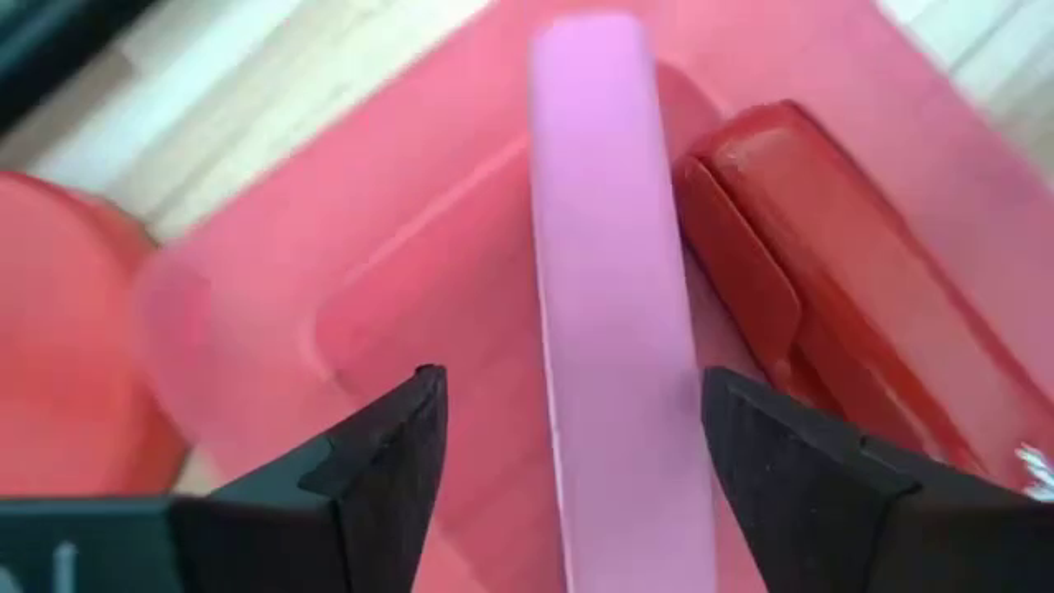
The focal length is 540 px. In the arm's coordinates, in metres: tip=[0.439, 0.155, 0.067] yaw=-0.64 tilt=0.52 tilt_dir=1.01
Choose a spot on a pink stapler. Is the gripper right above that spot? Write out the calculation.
Pink stapler: pixel (601, 297)
Spot straight below the gripper: (580, 394)
Error right in the picture ~ 0.004 m
Error up in the picture ~ 0.021 m
Picture right, in the arm's axes = (cos(yaw), sin(yaw)) = (cos(-0.64), sin(-0.64)) = (0.802, -0.597)
Picture up, in the arm's axes = (-sin(yaw), cos(yaw)) = (0.597, 0.802)
Move = error right * picture right + error up * picture up = 0.004 * (0.802, -0.597) + 0.021 * (0.597, 0.802) = (0.016, 0.014) m
Target = tip + move = (0.439, 0.155) + (0.016, 0.014) = (0.455, 0.169) m
Length of the move = sqrt(0.016**2 + 0.014**2) = 0.021 m
Lined up (within 0.02 m)? 0.021 >= 0.02, so no
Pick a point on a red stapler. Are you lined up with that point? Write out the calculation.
Red stapler: pixel (840, 297)
Spot straight below the gripper: (580, 394)
Error right in the picture ~ 0.062 m
Error up in the picture ~ 0.022 m
Picture right, in the arm's axes = (cos(yaw), sin(yaw)) = (cos(-0.64), sin(-0.64)) = (0.802, -0.597)
Picture up, in the arm's axes = (-sin(yaw), cos(yaw)) = (0.597, 0.802)
Move = error right * picture right + error up * picture up = 0.062 * (0.802, -0.597) + 0.022 * (0.597, 0.802) = (0.063, -0.019) m
Target = tip + move = (0.439, 0.155) + (0.063, -0.019) = (0.502, 0.136) m
Length of the move = sqrt(0.063**2 + (-0.019)**2) = 0.066 m
Lined up (within 0.02 m)? 0.066 >= 0.02, so no
